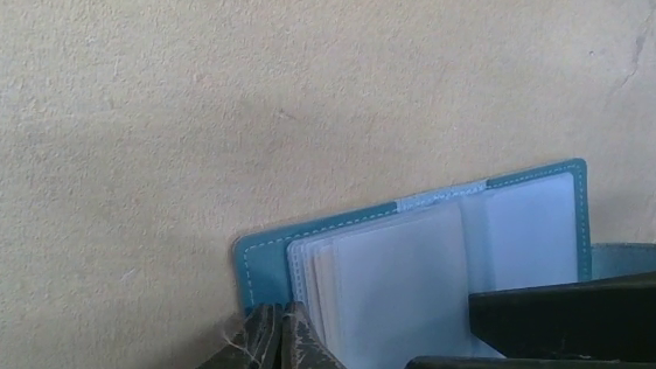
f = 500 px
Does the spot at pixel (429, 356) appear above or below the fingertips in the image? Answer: below
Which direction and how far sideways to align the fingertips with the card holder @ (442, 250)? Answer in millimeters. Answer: right: 56 mm
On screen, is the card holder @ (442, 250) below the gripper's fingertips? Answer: no
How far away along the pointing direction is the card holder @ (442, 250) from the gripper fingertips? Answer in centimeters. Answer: 3.5 cm
